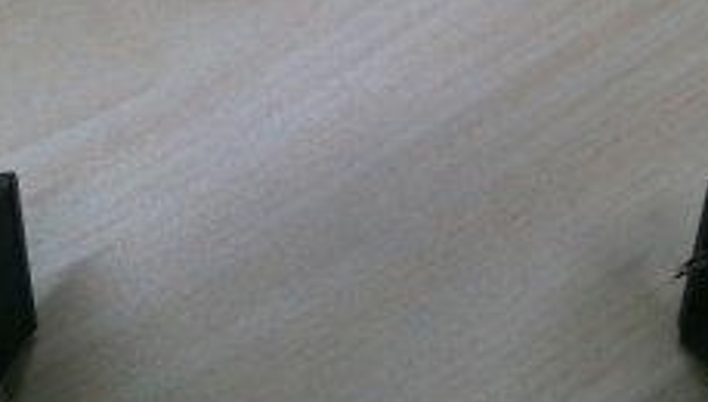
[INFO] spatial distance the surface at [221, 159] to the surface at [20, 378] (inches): 1.9
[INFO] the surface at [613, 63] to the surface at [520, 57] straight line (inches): 0.7
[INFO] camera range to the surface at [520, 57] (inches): 5.4
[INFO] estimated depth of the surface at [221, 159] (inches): 4.8
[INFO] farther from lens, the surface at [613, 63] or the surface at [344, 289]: surface at [613, 63]
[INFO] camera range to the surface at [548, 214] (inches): 4.8
